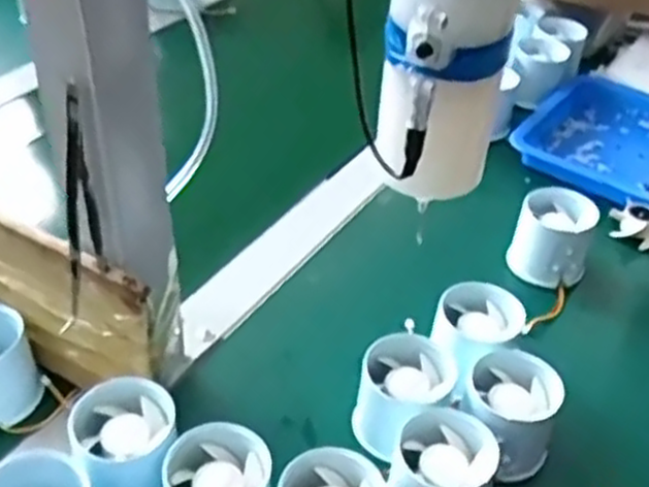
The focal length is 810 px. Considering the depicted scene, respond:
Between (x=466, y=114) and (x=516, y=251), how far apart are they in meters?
0.244

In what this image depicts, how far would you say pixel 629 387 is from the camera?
1.769 ft

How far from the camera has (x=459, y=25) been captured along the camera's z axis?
33.4cm

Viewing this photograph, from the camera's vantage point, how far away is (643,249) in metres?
0.629

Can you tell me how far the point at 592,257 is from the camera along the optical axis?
614 millimetres

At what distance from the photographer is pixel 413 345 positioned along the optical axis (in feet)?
1.528

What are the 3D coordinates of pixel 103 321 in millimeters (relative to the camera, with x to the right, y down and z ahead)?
(-118, 41, 433)

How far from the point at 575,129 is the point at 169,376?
46.0 centimetres

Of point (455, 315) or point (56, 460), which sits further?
point (455, 315)

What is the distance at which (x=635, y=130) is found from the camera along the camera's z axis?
30.21 inches

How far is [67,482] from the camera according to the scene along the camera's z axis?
1.300 feet

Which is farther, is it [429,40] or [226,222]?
[226,222]

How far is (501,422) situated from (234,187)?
106.7 centimetres

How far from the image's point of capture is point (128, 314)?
1.368 feet

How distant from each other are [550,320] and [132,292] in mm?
296

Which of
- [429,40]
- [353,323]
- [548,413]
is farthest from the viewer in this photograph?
[353,323]

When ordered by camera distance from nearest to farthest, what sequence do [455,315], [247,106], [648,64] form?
[455,315]
[648,64]
[247,106]

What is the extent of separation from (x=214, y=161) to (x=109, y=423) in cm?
102.0

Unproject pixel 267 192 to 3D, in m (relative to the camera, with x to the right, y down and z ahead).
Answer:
(-0.101, -0.091, 1.444)

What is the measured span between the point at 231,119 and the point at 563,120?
71.7cm

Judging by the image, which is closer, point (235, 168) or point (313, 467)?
point (313, 467)

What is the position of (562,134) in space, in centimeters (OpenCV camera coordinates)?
(22.4, -10.2, 75.2)

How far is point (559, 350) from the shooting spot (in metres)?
0.547
